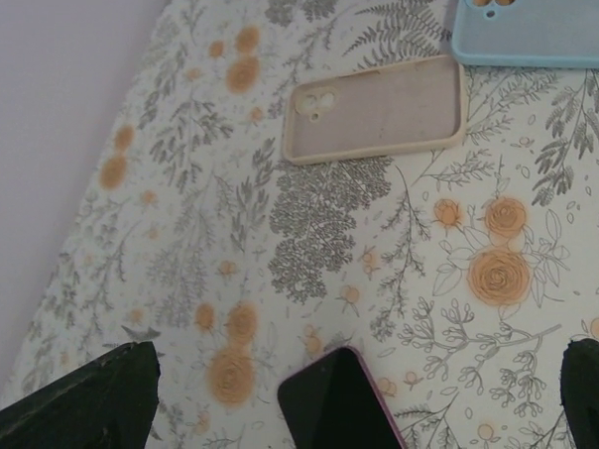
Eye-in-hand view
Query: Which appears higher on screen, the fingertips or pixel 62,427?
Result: The fingertips
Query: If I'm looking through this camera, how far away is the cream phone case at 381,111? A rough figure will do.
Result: Roughly 35 centimeters
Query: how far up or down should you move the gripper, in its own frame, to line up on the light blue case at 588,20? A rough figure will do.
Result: 7 centimeters up
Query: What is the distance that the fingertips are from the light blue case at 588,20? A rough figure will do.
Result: Roughly 32 centimeters
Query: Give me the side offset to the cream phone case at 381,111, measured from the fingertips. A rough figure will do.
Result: 2 centimeters to the right
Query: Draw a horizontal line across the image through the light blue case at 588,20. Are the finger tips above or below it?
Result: Below
